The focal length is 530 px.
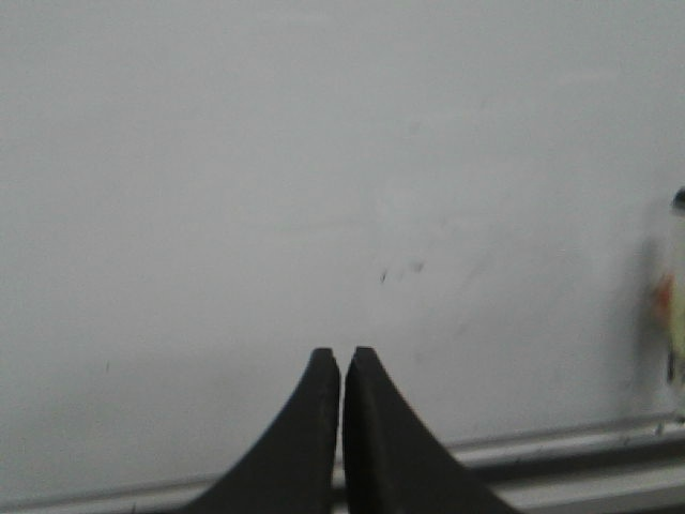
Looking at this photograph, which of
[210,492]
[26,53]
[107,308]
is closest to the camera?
[210,492]

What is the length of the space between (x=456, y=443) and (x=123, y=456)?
0.19m

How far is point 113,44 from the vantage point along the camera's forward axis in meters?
0.23

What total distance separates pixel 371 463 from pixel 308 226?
190 mm

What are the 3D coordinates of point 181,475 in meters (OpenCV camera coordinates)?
(-0.092, 0.137, 0.304)

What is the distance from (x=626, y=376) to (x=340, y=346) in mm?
158

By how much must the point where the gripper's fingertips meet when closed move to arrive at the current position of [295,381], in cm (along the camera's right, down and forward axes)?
(-2.5, 4.6, 16.9)

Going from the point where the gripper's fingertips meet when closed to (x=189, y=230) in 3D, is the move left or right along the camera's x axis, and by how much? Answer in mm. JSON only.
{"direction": "left", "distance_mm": 73}

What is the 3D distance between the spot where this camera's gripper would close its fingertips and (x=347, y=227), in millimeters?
147

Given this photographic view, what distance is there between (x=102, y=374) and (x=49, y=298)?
0.157ft

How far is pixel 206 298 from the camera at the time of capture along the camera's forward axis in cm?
26.7

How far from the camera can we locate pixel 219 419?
29.1cm

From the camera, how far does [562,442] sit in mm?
305

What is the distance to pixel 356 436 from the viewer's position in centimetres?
8.7

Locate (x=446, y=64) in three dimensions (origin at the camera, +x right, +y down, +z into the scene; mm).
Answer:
(46, -76, 237)

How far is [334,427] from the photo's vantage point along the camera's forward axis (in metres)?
0.08

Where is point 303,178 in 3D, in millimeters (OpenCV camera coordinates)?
(-19, -27, 251)

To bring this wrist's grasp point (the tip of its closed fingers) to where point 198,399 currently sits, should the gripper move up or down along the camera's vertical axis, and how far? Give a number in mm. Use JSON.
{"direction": "down", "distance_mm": 55}

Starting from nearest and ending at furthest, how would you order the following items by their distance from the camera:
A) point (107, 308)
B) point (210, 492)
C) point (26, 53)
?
point (210, 492) → point (26, 53) → point (107, 308)

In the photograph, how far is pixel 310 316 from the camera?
0.27 meters

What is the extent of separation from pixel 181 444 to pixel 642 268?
0.26 m

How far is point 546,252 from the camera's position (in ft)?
0.86

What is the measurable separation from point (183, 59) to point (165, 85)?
1.4cm

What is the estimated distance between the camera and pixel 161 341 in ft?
0.90

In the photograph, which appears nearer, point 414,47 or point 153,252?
point 414,47

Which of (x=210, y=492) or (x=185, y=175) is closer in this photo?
(x=210, y=492)
